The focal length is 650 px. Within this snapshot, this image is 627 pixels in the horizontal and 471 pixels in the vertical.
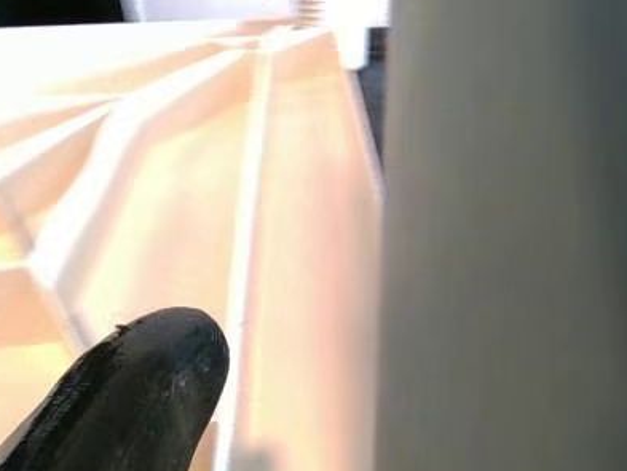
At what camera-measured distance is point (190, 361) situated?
85mm

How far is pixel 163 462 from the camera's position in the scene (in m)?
0.078

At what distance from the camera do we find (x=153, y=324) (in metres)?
0.099

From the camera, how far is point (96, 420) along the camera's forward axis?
69mm

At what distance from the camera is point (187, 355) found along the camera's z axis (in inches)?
3.33

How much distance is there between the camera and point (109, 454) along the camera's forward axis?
0.222 ft

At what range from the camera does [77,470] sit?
0.063 m
